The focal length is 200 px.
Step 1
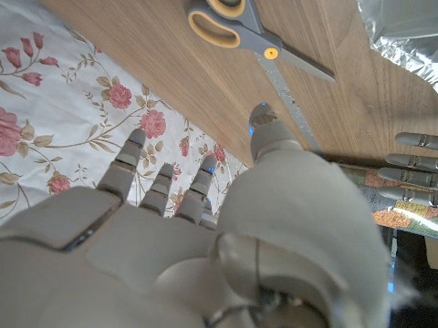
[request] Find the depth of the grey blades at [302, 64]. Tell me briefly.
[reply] I'd say 27.0 centimetres.
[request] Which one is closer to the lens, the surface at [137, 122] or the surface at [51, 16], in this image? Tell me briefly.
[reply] The surface at [51, 16] is nearer.
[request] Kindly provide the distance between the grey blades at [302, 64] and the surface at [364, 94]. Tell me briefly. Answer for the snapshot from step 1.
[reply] Close to 10.0 centimetres.
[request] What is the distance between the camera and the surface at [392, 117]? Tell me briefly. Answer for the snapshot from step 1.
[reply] Around 32.6 centimetres.
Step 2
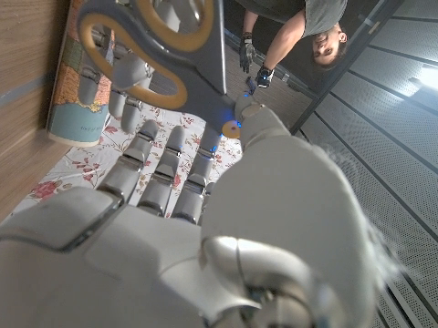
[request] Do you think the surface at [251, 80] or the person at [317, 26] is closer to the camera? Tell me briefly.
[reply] Pretty sure it's the person at [317, 26].
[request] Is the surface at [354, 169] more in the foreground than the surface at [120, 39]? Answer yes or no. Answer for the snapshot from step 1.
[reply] no
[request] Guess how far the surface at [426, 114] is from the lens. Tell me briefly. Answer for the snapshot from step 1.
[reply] The surface at [426, 114] sits about 30.4 centimetres away.
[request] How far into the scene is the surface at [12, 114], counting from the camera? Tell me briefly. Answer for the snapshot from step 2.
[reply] Looks like 32.8 centimetres.
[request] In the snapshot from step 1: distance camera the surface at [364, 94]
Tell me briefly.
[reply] I'd estimate 29.8 centimetres.
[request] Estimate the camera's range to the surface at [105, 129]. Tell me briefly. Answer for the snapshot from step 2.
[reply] Looks like 76.5 centimetres.
